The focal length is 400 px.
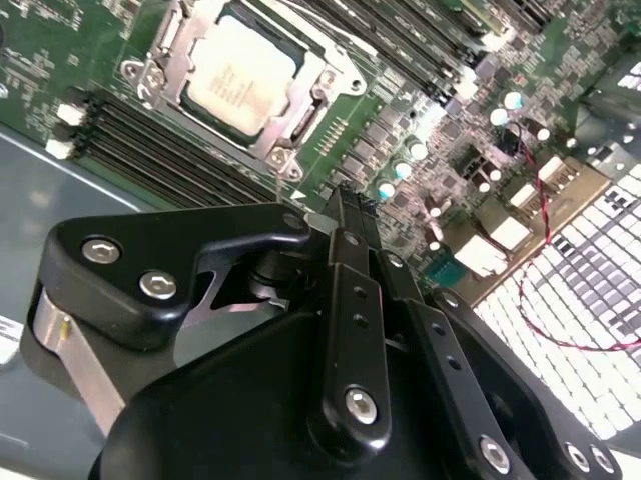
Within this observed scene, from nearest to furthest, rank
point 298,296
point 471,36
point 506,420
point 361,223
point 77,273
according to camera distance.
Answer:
point 77,273, point 506,420, point 298,296, point 361,223, point 471,36

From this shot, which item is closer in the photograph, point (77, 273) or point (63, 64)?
point (77, 273)

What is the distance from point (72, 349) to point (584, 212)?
0.671 ft

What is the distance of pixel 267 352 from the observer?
7.3 centimetres

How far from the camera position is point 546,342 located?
0.548 ft

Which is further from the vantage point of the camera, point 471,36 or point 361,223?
point 471,36

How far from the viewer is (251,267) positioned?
10.8 centimetres

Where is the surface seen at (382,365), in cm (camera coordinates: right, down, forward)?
(1.2, 2.4, 7.3)

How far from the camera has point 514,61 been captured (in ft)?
0.611

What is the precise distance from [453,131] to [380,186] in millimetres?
46

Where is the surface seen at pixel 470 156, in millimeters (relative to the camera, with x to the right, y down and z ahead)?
(80, -43, 209)

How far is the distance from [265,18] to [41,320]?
15.5 cm

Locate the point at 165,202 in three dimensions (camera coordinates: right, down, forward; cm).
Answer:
(-8.7, -2.0, 22.6)

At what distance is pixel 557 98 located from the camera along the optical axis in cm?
19.4

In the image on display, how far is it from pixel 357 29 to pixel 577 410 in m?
0.179

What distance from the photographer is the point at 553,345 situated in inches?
6.44

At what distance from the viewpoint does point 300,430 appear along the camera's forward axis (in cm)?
6.2

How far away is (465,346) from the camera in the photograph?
0.336ft

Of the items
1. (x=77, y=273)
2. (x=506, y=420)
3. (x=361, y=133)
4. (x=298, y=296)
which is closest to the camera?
(x=77, y=273)

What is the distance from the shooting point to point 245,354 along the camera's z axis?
70mm

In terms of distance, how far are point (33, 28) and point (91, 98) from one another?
41 millimetres

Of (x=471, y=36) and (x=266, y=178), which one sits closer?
(x=471, y=36)

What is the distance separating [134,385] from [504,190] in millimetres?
205
